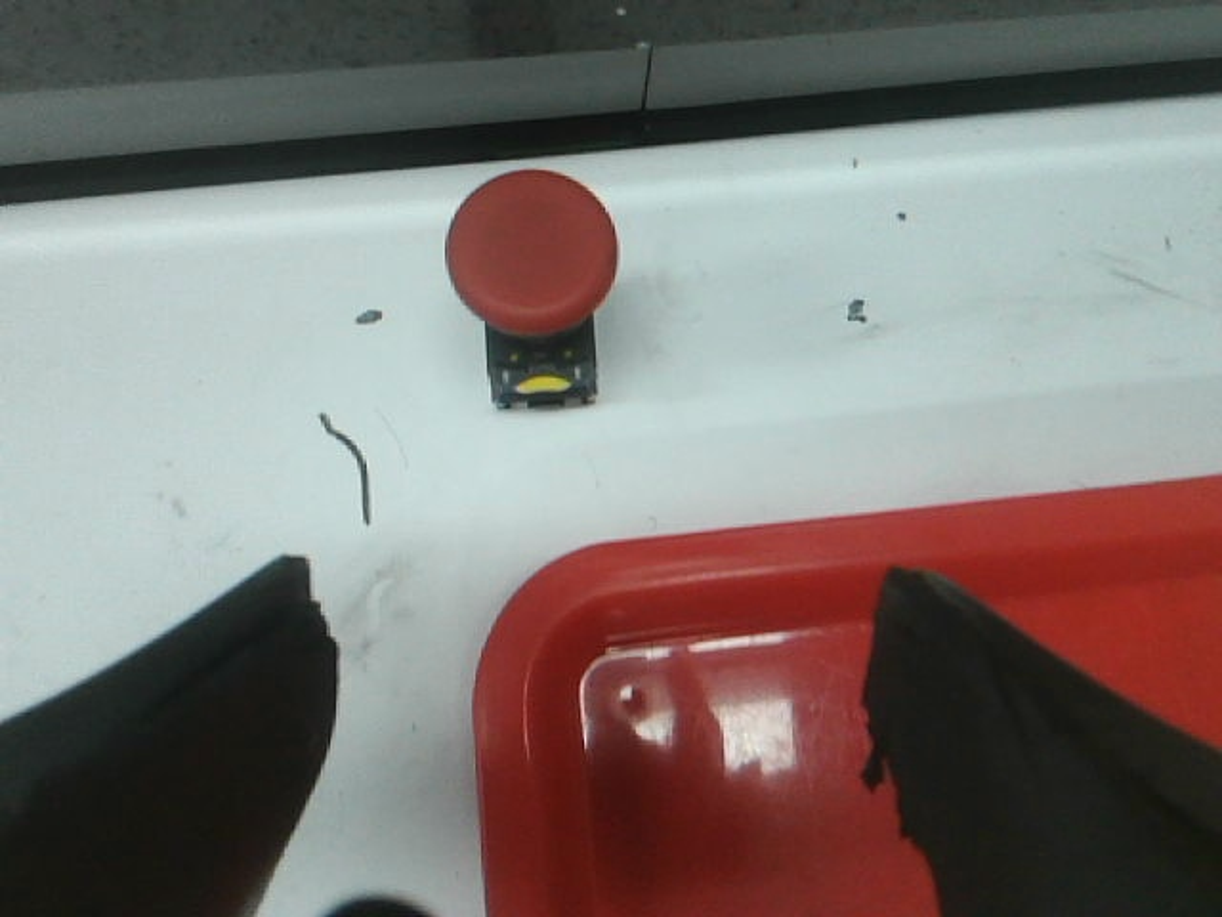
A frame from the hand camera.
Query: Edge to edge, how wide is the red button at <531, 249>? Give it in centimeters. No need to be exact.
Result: 4 cm
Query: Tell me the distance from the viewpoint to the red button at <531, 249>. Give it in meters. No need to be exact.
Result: 0.21 m
